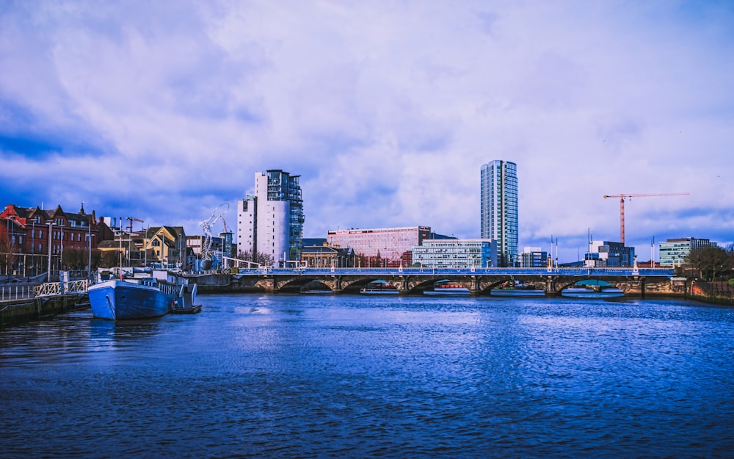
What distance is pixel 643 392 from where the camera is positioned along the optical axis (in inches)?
1045

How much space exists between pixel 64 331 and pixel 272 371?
82.8ft

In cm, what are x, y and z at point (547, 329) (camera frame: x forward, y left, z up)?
(5569, -1700, -938)

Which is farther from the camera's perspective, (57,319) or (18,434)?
(57,319)

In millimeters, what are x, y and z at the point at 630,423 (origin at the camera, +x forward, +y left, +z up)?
(21406, -9532, -7000)

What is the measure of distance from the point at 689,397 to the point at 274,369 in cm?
1985

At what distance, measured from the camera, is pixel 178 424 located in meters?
20.7

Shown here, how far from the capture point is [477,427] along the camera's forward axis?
20.8m

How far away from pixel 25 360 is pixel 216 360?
1009 centimetres

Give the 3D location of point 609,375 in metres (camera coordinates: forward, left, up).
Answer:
(30.67, -12.56, -7.56)

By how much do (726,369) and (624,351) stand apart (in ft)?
24.5

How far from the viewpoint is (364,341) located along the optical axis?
1783 inches

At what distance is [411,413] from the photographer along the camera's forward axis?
885 inches

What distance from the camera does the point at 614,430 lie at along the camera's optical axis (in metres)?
20.5

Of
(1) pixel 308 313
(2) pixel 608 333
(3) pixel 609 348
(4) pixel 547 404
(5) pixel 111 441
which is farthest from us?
(1) pixel 308 313

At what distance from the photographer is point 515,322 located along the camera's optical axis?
206ft

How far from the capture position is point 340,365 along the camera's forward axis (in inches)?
1303

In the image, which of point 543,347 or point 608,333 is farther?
point 608,333

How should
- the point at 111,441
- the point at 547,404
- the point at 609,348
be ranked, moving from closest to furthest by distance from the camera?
the point at 111,441 → the point at 547,404 → the point at 609,348

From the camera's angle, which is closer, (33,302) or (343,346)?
(343,346)

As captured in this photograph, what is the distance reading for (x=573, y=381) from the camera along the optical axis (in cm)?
2908

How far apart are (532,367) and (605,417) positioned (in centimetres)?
1100

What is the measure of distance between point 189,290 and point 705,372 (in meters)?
63.0
